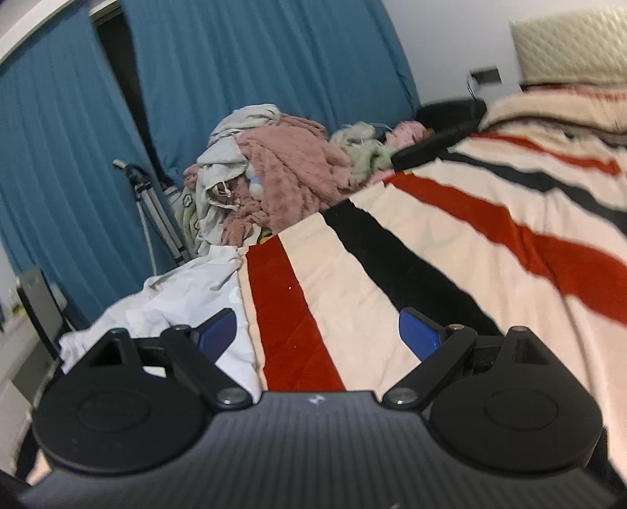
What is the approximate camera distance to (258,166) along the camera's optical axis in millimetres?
1143

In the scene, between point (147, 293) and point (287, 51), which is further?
point (287, 51)

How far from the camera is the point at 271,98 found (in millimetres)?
1577

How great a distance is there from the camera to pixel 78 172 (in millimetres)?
1273

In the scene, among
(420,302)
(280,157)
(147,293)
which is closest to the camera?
(420,302)

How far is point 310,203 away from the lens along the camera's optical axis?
3.795 ft

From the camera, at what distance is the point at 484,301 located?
1.080 feet

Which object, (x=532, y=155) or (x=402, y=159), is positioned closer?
(x=532, y=155)

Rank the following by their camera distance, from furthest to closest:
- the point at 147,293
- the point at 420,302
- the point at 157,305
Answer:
1. the point at 147,293
2. the point at 157,305
3. the point at 420,302

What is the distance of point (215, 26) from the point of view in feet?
4.311

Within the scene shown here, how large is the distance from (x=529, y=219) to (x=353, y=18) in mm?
1875

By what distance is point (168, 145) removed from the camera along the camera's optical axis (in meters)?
1.442

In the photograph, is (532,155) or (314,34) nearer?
(532,155)

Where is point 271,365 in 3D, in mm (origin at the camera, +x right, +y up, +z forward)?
(-62, -163, 359)

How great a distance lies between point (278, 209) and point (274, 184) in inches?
3.95

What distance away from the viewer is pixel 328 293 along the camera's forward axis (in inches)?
18.63

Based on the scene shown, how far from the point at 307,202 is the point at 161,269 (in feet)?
3.126

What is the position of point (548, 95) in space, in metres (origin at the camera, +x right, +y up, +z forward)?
(0.773, 0.497, 0.650)

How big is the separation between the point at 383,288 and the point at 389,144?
1250 mm

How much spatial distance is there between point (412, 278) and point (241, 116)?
120.6 centimetres

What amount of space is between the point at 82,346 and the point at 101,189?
124.4 centimetres

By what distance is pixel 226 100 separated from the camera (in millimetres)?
1492

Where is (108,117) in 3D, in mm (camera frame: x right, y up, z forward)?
(-1240, 745, 1273)
